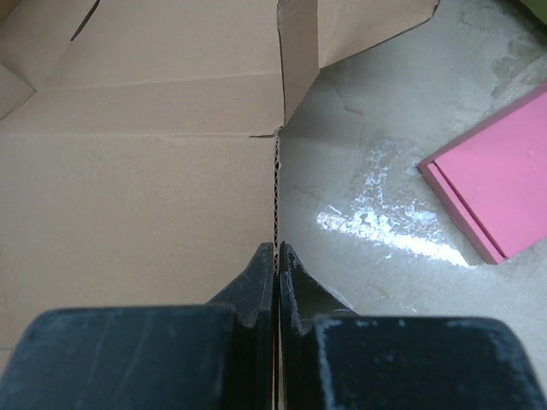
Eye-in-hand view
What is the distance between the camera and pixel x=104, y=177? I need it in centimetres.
20.9 centimetres
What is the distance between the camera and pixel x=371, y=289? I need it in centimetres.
25.2 centimetres
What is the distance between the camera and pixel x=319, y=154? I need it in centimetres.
27.8 centimetres
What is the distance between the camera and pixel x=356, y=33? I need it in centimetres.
18.9 centimetres
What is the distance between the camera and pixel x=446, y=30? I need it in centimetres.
27.7 centimetres
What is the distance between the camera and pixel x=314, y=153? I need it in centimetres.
27.8 centimetres
